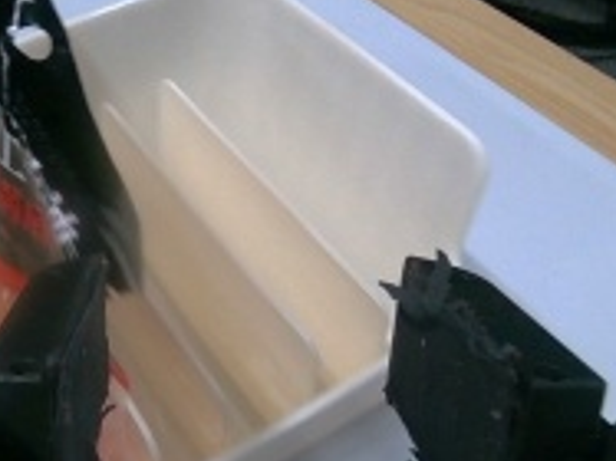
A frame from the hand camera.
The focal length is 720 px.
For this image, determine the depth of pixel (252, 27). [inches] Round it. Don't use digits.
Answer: Ten inches.
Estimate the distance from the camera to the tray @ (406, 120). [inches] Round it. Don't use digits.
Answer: Nine inches.
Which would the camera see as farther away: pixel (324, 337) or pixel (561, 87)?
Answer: Pixel (561, 87).
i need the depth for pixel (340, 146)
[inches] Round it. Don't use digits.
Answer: Ten inches.
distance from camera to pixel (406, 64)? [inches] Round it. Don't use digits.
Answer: Fifteen inches.
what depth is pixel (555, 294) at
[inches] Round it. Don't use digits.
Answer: Twelve inches.
